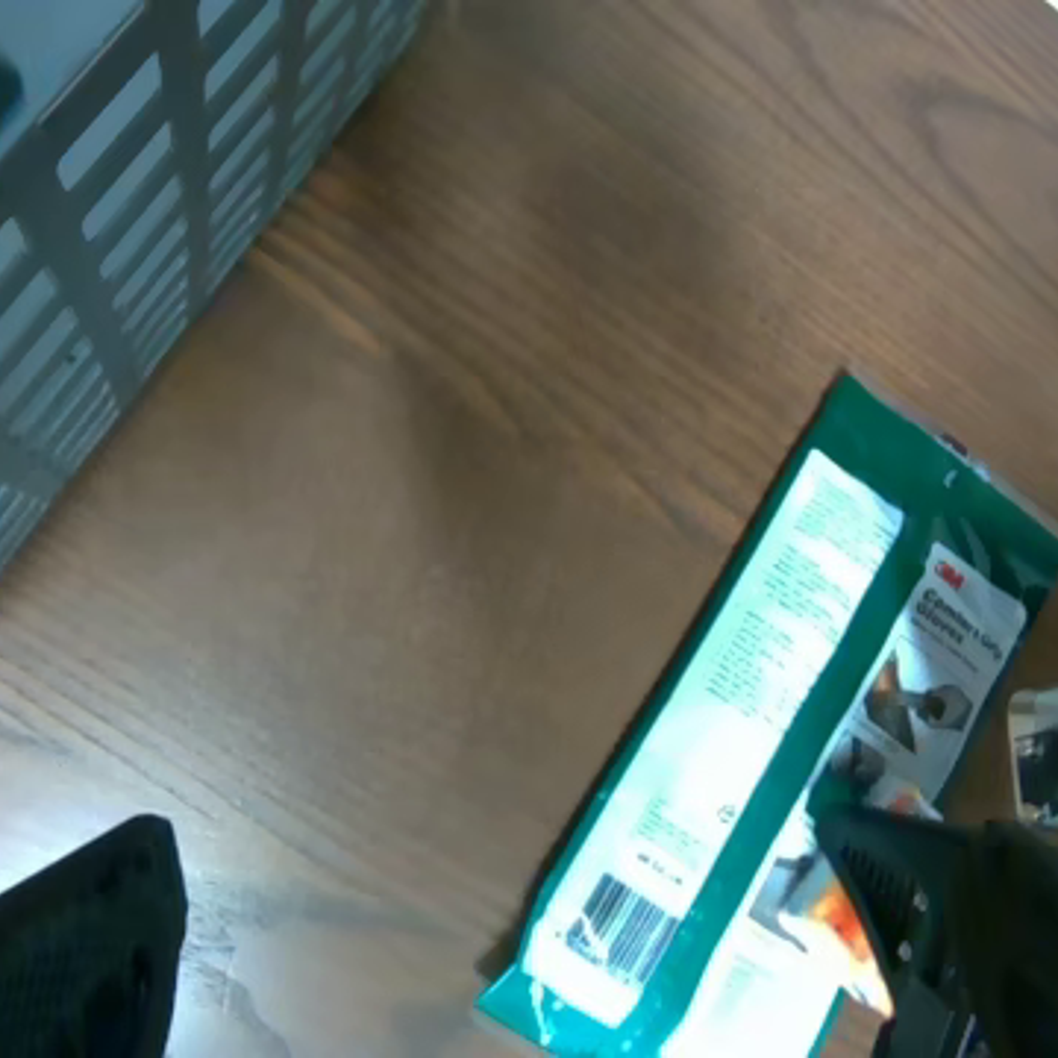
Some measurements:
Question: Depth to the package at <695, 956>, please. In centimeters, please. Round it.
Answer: It's roughly 37 cm from the lens.

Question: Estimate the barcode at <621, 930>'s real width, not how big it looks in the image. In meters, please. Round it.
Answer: Around 0.03 m, I'd say.

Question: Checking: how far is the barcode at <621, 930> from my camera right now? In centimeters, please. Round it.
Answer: About 36 cm.

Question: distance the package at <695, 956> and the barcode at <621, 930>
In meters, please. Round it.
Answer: approx 0.03 m

